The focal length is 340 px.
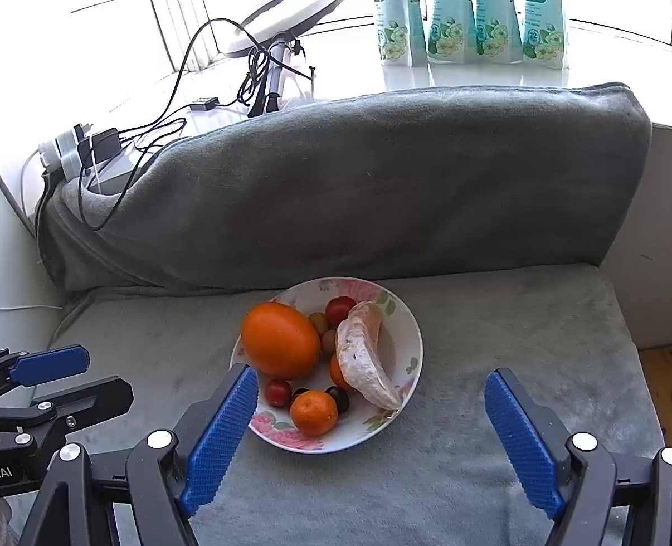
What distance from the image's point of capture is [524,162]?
0.245 metres

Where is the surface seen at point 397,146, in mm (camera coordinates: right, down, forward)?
(48, -102, 260)

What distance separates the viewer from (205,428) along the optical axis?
0.081 meters

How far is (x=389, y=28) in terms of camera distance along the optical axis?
329mm

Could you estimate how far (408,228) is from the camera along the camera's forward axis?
1.060ft

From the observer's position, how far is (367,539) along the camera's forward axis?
20.1 cm

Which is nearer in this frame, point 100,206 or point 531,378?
point 531,378

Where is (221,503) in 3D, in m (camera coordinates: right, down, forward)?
(-0.107, 0.202, 0.243)

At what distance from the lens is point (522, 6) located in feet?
0.920

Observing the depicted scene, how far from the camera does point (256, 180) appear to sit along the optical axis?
29.2 cm

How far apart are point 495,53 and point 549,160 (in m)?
0.200

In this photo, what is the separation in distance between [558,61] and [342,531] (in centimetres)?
54.1

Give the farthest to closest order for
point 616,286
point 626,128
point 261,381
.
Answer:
1. point 616,286
2. point 261,381
3. point 626,128

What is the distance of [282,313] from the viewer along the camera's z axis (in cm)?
29.5

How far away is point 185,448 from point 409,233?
0.949ft

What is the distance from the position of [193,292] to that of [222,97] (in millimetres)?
282

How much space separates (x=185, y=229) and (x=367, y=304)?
19.8 centimetres

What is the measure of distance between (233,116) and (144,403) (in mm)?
340

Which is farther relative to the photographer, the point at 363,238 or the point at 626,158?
the point at 363,238

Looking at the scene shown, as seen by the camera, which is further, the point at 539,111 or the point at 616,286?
the point at 616,286

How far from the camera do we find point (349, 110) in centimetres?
25.3

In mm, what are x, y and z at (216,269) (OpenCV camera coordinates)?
(-142, -4, 391)

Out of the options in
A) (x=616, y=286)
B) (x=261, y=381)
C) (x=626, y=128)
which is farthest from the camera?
(x=616, y=286)
